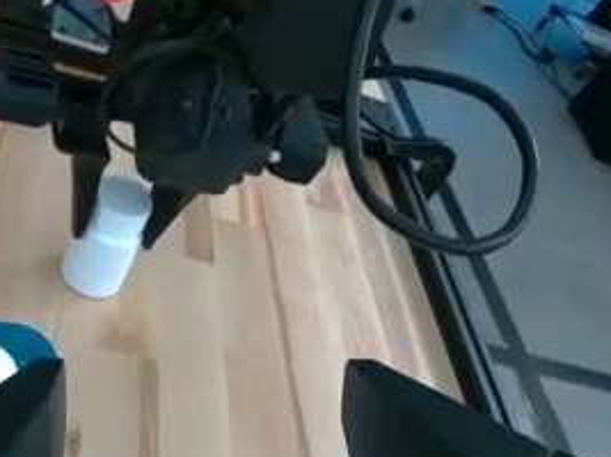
Which sits further from the lens, the surface at column 335, row 133 or the surface at column 497, row 37? Answer in a sentence.
My answer is the surface at column 497, row 37.

distance camera the surface at column 472, row 369
(Unit: inches) Tell me briefly.
Roughly 21.9 in.

Which of the surface at column 419, row 10 and the surface at column 543, row 263 is the camera farther from? Tell me briefly.
Probably the surface at column 419, row 10.

